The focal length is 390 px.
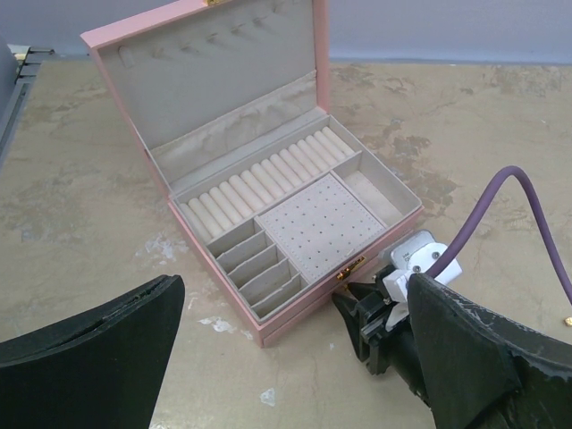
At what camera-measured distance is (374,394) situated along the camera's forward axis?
1.296 feet

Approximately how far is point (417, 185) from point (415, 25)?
0.314 metres

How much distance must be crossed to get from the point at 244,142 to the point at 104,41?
0.182 metres

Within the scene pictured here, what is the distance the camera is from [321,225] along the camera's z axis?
41.3cm

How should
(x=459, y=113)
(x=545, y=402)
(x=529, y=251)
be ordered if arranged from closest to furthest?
1. (x=545, y=402)
2. (x=529, y=251)
3. (x=459, y=113)

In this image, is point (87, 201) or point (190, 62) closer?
point (190, 62)

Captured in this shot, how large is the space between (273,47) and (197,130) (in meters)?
0.117

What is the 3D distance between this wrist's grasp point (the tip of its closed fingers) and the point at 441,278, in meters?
0.179

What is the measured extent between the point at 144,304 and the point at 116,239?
1.307 feet

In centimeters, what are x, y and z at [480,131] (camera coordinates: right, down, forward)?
(31.3, -13.3, 59.4)

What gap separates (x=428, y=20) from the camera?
646 mm

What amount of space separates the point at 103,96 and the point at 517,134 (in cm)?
65.3

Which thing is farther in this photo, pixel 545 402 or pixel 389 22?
pixel 389 22

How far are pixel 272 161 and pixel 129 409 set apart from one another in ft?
1.239

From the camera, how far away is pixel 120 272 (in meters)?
0.459

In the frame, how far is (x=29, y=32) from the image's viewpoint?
648 mm

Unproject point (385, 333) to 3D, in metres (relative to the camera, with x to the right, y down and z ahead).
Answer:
(0.082, 0.098, 0.309)

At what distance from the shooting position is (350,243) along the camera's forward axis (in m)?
0.402

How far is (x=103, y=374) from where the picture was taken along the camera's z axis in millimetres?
95

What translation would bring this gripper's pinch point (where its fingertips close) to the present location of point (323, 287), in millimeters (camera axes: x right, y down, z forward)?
(35, 47, 236)

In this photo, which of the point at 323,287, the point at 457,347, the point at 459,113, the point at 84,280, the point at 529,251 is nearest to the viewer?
the point at 457,347

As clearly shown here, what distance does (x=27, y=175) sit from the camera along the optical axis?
52.5 cm

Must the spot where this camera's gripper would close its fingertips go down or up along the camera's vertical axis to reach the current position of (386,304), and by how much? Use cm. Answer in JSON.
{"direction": "down", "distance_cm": 4.8}

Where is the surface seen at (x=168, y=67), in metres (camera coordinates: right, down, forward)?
(-0.103, -0.130, 0.347)

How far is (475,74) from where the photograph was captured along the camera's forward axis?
0.667 meters

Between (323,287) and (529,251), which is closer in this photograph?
(323,287)

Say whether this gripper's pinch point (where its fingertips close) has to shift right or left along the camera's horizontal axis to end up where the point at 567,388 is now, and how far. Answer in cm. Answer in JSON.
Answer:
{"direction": "right", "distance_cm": 3.9}
